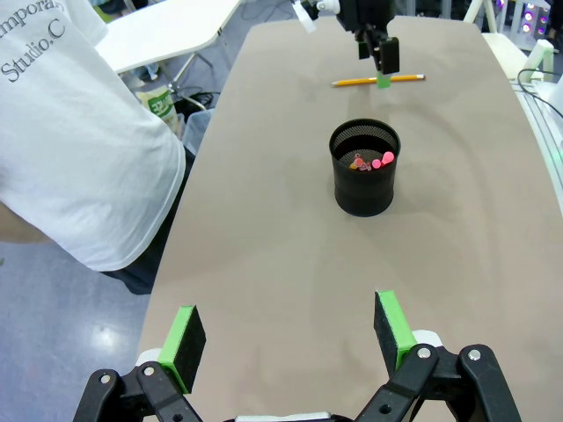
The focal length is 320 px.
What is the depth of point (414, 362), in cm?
8.7
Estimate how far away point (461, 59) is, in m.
0.542
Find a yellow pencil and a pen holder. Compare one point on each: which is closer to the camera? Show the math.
Yellow pencil: at (361, 81), depth: about 54.7 cm
Pen holder: at (362, 192), depth: about 37.1 cm
Depths: 37.1 < 54.7
Closer: pen holder
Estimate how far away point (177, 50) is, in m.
0.792
